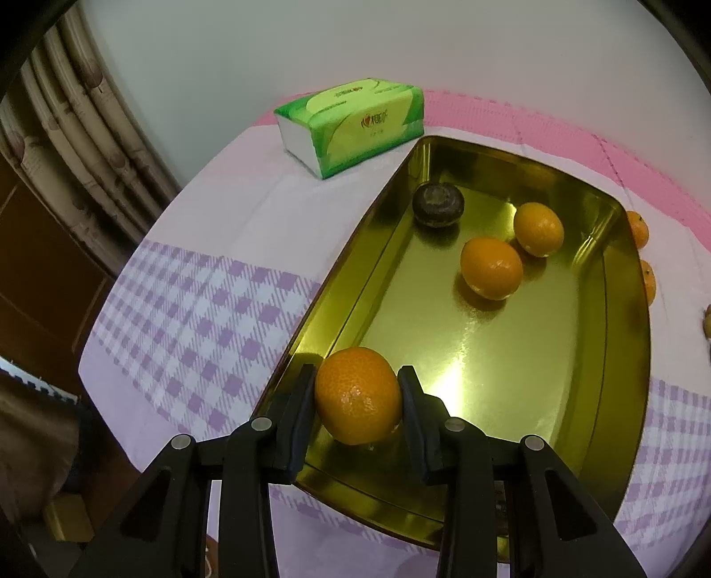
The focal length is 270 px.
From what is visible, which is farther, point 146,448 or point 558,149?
point 558,149

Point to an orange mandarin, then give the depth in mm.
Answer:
[357,395], 97 mm

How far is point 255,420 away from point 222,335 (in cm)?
11.8

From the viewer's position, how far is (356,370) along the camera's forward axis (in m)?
0.103

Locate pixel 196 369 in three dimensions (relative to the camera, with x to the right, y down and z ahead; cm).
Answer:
(-11.5, 4.9, 16.8)

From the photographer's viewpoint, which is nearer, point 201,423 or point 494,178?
point 201,423

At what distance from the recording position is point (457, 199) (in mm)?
175

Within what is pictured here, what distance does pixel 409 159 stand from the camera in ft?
0.559

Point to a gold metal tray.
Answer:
[622,382]

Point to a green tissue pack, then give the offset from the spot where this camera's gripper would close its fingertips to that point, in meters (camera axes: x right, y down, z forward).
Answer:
(350, 122), offset (-0.005, -0.194, 0.076)

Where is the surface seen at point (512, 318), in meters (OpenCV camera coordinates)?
(0.097, 0.011, 0.151)

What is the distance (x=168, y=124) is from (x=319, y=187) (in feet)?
2.474

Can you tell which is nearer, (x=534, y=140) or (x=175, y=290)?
(x=175, y=290)

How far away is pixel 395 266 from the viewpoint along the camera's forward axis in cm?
18.0

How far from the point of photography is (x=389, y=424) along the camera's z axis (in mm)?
98

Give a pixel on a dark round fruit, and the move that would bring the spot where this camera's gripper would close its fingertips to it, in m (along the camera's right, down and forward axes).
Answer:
(438, 206), offset (0.056, -0.100, 0.045)

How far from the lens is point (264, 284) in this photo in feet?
0.624

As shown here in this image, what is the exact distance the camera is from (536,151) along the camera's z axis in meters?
0.232

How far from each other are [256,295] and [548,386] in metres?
0.201

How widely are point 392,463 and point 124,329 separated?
27.0cm

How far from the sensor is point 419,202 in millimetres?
182
